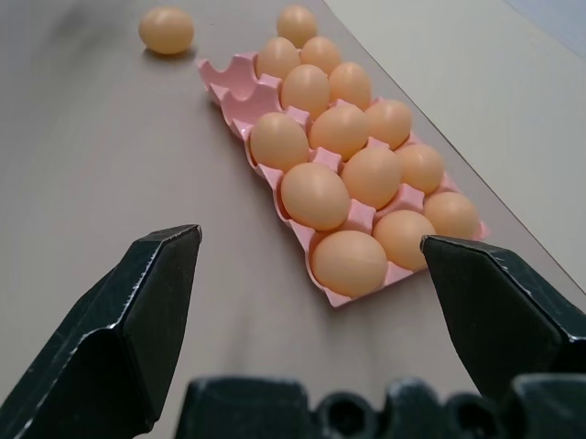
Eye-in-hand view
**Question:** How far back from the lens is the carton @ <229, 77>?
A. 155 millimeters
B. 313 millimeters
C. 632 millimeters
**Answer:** B.

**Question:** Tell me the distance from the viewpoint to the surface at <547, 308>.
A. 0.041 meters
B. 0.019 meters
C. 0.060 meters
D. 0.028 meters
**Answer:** C.

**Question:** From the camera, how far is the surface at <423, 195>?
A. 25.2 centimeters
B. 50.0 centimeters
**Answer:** A.

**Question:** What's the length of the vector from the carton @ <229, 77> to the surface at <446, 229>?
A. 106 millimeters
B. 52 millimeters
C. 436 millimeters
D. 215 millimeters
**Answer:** D.

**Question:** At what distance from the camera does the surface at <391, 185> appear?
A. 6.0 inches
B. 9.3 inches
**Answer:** B.

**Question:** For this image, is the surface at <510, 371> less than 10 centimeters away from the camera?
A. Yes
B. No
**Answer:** A.

